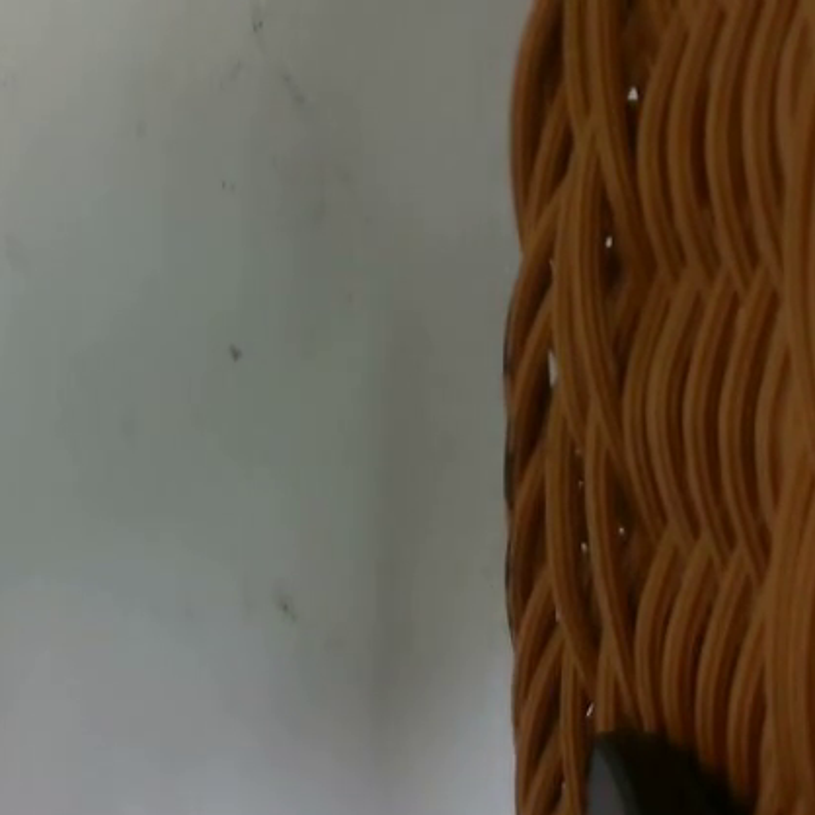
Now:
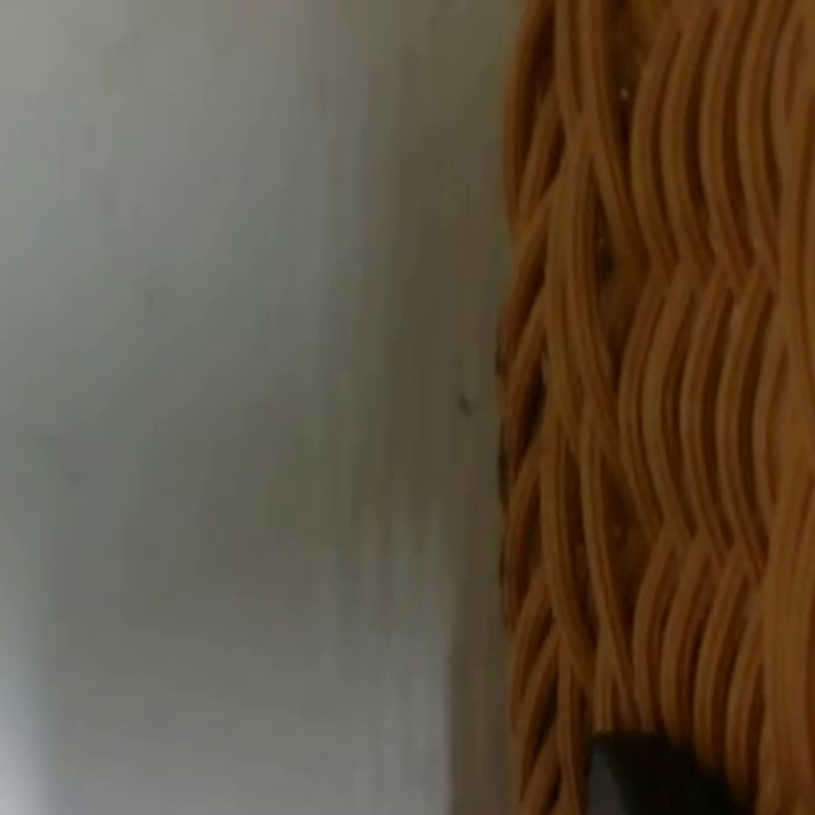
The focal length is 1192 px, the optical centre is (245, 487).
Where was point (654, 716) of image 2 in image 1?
moved
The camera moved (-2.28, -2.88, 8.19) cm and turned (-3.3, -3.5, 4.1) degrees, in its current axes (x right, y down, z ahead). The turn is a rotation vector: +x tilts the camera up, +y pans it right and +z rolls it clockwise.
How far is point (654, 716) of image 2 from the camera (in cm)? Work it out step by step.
Match in image 1: it moved, so can't triangulate
Estimated depth: about 12.7 cm
